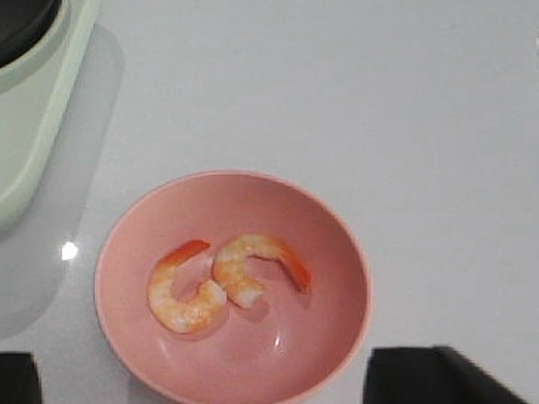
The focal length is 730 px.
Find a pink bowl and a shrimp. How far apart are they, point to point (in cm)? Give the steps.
Pink bowl: at (265, 357), depth ~ 38.4 cm
Shrimp: at (185, 317), depth ~ 39.1 cm
Offset across the image ~ 4.7 cm
Depth offset = 39.1 - 38.4 = 0.7 cm
Total distance = sqrt(offset across the image**2 + depth offset**2) = sqrt(4.7**2 + 0.7**2) = 4.8 cm
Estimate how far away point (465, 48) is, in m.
0.54
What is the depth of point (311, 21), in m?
0.55
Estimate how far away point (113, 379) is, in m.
0.39
